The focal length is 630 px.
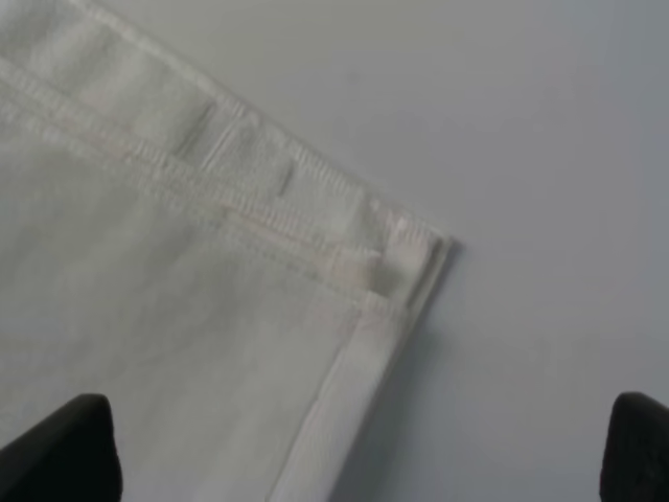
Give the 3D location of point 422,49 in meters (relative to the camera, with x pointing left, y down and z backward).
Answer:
(-0.037, -0.088, -0.277)

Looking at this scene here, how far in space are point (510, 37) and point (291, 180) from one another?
0.123m

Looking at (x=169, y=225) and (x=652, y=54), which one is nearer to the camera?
(x=169, y=225)

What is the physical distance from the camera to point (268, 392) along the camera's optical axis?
238 millimetres

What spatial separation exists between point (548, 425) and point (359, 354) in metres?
0.085

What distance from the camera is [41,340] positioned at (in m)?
0.223

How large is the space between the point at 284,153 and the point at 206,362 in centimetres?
8.7

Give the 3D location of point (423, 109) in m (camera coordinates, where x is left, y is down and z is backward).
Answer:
(-0.037, -0.062, -0.273)

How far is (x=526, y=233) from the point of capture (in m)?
0.274

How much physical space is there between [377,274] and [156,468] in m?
0.108

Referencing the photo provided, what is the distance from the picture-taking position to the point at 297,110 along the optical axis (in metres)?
0.259

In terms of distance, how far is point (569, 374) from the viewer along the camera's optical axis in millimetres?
268

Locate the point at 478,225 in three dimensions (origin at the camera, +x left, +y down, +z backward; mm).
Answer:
(-60, -12, -270)

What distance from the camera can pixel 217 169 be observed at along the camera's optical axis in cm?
24.7

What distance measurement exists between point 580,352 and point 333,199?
0.123m

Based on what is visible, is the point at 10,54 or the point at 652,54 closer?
the point at 10,54

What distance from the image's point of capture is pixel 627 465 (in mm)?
105

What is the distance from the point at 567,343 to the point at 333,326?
10.1 centimetres

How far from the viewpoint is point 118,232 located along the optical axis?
0.235m

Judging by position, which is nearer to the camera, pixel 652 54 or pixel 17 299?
pixel 17 299

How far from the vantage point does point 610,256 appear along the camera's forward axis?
0.926 feet
